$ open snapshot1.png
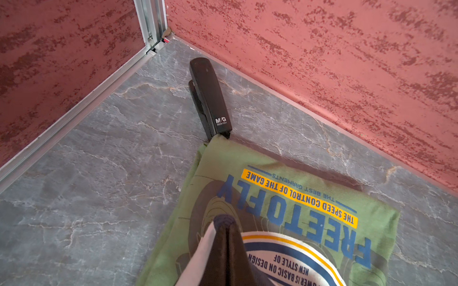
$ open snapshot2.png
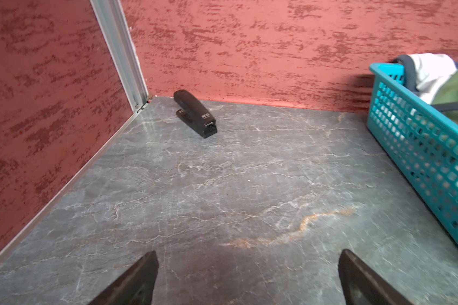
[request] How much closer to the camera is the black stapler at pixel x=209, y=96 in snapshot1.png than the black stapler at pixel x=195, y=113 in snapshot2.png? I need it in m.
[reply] 0.121 m
